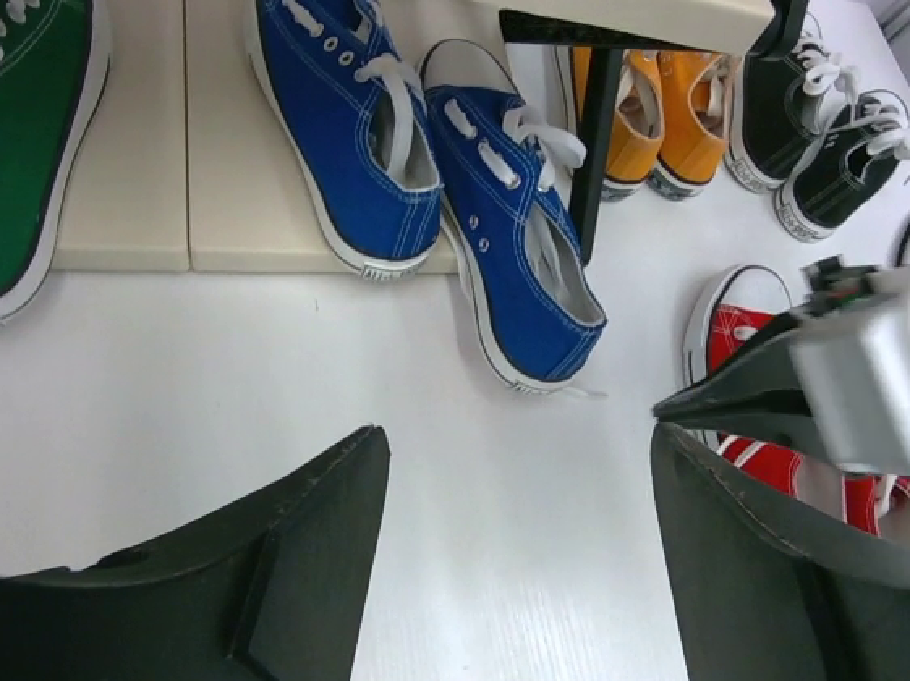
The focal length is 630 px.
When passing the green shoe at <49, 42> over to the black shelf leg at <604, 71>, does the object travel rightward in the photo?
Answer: yes
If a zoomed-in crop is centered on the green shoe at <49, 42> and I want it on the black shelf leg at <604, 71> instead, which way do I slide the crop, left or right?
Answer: right
